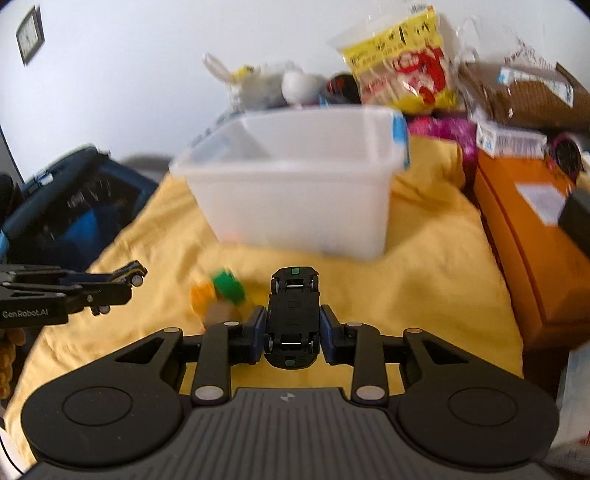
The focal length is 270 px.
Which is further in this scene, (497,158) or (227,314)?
(497,158)

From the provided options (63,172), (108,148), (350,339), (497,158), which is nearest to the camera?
(350,339)

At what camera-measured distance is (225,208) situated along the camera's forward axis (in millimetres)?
332

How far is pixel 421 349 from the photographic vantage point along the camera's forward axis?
0.074 meters

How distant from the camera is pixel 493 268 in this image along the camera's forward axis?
0.844 ft

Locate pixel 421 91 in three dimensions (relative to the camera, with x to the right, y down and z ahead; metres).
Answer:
(0.233, -0.283, 0.402)

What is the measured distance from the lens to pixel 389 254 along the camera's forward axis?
0.318m

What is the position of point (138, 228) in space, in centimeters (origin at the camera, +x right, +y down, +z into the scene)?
(-26.9, -3.4, 42.8)

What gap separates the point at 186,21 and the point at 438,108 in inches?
28.37

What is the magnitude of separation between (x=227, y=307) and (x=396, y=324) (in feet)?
0.551

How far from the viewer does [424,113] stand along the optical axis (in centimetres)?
44.6

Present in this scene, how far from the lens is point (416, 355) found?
0.071m

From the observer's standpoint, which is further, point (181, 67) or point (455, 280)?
point (181, 67)

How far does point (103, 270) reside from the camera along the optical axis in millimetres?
370

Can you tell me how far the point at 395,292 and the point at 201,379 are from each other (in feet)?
0.816

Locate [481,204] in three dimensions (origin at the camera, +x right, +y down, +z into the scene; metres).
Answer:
(0.301, -0.069, 0.360)

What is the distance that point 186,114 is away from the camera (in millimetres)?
796

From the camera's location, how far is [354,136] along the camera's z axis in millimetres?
366

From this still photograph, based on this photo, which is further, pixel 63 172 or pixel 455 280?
pixel 63 172

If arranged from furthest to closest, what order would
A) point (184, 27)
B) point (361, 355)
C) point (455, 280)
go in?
point (184, 27)
point (455, 280)
point (361, 355)

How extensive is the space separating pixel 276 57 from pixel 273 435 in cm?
77.9

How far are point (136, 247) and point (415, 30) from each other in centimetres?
68.0

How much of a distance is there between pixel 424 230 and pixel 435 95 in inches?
10.56
